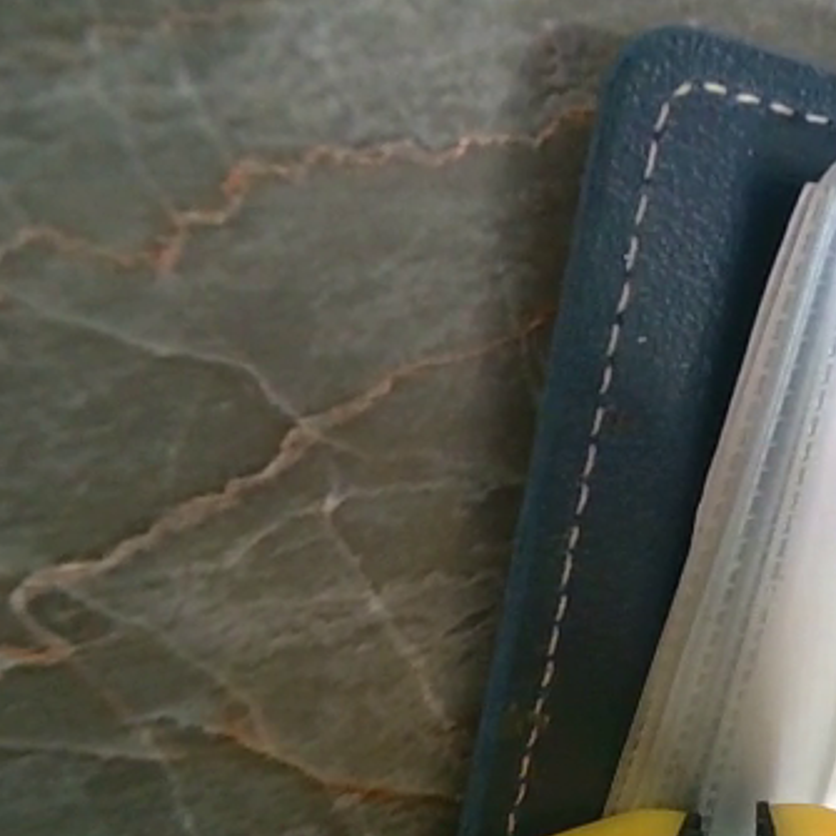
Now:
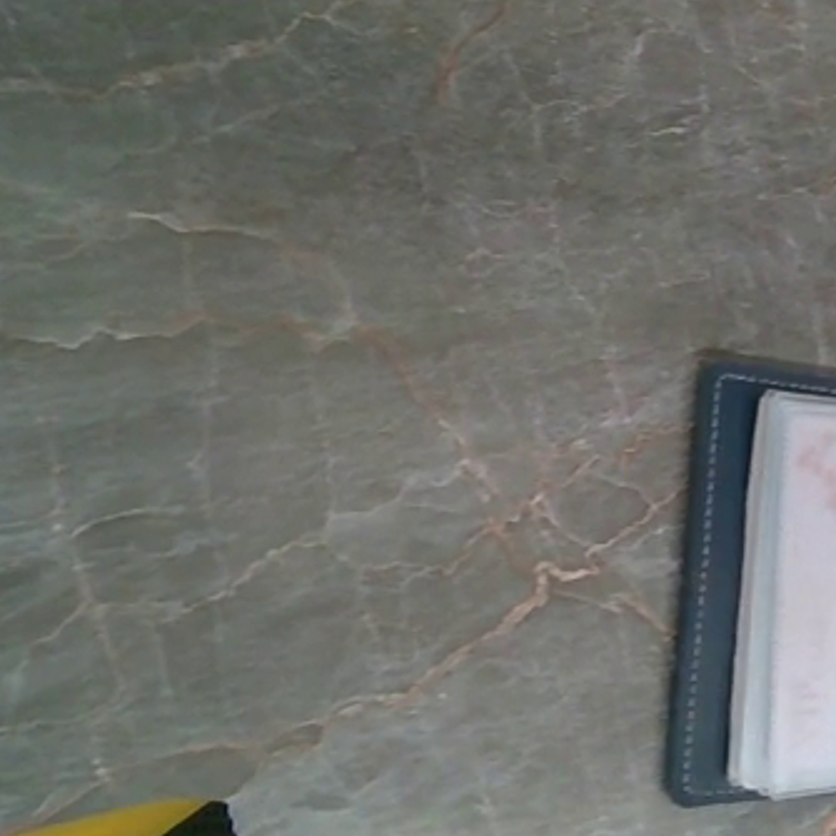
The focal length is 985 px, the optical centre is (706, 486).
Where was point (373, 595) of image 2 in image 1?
out of view
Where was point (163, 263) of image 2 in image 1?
out of view
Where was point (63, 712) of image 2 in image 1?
out of view
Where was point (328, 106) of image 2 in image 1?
out of view
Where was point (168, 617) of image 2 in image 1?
out of view
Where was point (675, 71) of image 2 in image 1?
out of view
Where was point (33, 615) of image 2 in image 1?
out of view
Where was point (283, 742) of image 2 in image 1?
out of view
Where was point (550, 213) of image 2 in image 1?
out of view
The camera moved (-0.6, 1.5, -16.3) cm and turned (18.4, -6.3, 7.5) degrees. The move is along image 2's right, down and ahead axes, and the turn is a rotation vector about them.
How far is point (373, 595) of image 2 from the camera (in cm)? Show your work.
In image 1: out of view, so can't triangulate
Depth ≈ 19.7 cm
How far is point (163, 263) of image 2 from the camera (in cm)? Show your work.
In image 1: out of view, so can't triangulate
Depth ≈ 17.7 cm
